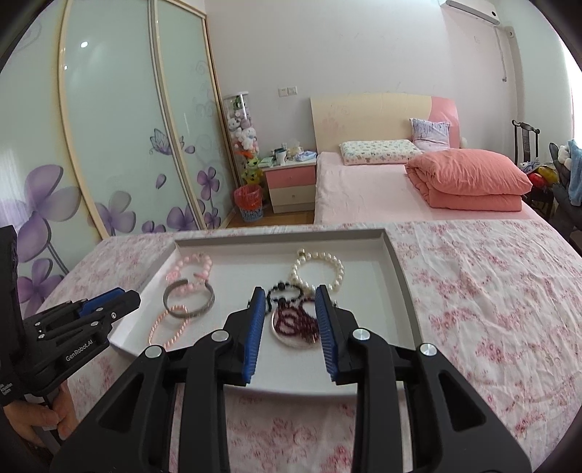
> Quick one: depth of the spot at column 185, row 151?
About 144.9 centimeters.
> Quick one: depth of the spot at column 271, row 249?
About 31.5 centimeters.
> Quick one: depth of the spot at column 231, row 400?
About 15.1 centimeters.
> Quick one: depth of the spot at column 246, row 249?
About 32.3 centimeters.
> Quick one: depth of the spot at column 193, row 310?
About 24.7 centimeters.
